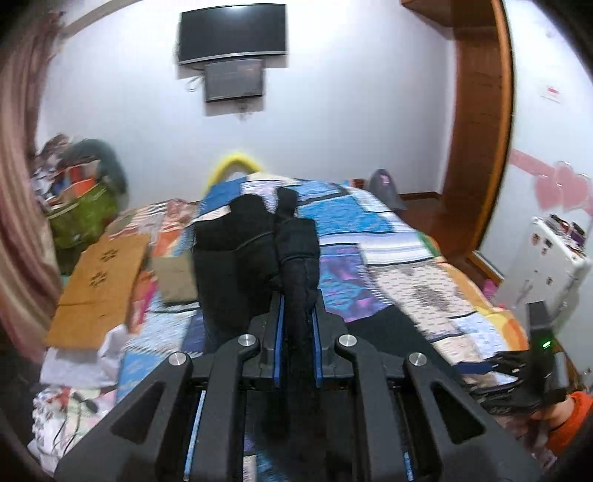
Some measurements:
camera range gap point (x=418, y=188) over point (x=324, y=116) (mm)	647
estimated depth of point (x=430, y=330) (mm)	311
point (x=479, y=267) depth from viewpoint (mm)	1195
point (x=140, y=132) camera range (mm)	1187
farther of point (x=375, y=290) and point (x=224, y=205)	point (x=224, y=205)
